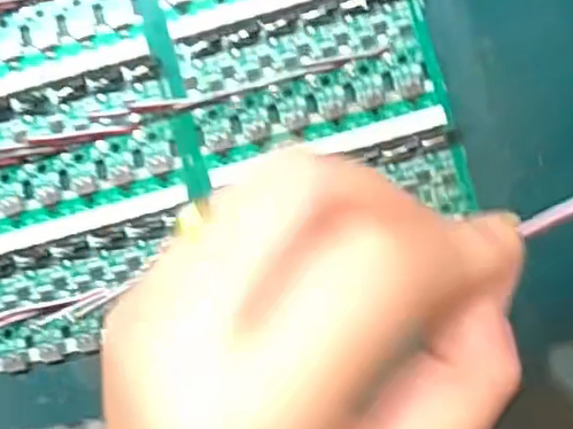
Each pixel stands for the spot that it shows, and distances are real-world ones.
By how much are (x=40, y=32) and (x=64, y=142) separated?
1.87 inches

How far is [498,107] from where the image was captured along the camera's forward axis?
12.19 inches

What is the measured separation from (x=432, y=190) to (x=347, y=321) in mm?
183

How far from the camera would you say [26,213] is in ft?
0.920

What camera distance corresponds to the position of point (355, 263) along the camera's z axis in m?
0.127

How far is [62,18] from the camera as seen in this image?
28.3 cm

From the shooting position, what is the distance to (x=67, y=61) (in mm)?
278

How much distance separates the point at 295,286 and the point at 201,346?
0.073 ft

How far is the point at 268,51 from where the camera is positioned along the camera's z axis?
29.3cm

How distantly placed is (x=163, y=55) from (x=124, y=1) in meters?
0.028

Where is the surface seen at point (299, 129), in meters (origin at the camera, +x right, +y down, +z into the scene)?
(0.004, -0.036, 0.294)

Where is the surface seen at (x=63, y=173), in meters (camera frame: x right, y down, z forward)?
(-0.093, -0.017, 0.281)

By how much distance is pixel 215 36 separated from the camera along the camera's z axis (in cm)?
28.6

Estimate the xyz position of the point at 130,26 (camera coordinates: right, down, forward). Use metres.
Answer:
(-0.065, -0.079, 0.286)

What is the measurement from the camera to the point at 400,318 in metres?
0.126

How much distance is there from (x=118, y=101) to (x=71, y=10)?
0.141 ft

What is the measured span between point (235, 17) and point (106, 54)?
0.055 m

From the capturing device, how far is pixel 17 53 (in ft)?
0.920
